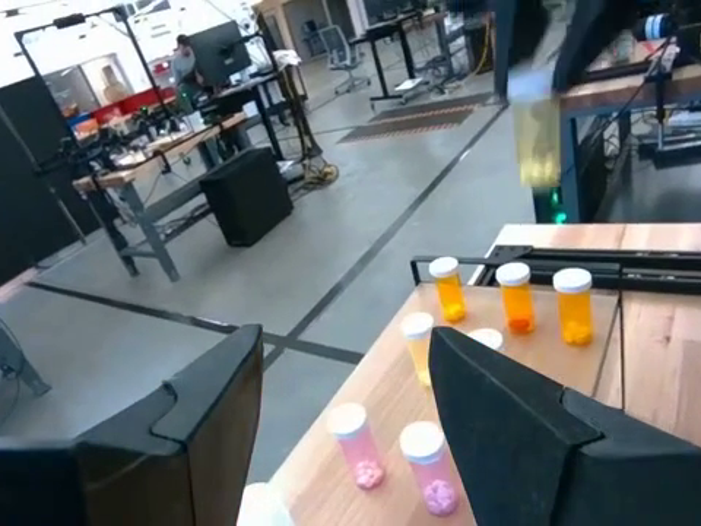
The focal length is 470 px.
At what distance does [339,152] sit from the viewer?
15.995 feet

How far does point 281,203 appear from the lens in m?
3.663

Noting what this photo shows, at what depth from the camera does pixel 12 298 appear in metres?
3.967

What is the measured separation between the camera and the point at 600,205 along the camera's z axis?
228.4 cm

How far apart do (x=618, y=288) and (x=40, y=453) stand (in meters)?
0.753

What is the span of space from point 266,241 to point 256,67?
162.3 cm

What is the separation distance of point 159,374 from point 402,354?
2204 mm

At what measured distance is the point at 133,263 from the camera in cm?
376.2

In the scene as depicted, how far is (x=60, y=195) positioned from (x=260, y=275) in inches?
104.12

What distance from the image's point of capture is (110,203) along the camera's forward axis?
360.9cm

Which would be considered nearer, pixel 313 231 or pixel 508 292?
pixel 508 292

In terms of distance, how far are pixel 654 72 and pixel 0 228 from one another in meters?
4.690

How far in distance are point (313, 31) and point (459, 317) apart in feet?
19.579

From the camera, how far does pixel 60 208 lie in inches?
169.90

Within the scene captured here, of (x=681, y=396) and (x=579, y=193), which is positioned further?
(x=579, y=193)

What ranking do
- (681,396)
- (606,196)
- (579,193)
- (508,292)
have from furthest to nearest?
(606,196)
(579,193)
(681,396)
(508,292)

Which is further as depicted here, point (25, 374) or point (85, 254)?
point (85, 254)

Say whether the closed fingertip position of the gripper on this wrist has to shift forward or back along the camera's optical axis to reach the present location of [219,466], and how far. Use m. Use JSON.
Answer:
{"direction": "back", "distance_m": 0.040}

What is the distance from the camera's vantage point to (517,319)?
0.431m

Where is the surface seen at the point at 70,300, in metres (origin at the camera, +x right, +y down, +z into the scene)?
(-2.235, 0.297, 3.588)

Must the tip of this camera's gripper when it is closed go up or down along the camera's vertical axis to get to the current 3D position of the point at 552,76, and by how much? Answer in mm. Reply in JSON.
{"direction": "up", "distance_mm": 109}

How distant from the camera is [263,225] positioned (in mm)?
3537

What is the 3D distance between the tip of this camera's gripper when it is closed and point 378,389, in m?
0.325

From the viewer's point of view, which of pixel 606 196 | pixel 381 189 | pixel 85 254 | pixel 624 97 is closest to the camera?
pixel 624 97

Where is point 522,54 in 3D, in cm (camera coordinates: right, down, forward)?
(8.6, -10.6, 24.7)

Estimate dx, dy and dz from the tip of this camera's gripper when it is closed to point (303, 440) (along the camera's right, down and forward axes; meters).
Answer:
(-0.042, 0.130, 0.285)

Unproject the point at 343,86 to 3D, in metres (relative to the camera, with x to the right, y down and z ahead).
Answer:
(-0.100, -2.300, 6.203)
